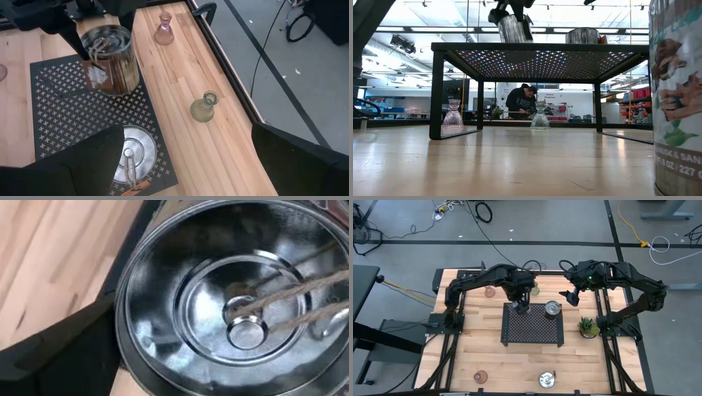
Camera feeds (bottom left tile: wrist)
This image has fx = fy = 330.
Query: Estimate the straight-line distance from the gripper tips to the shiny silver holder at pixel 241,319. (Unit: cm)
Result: 1.5 cm
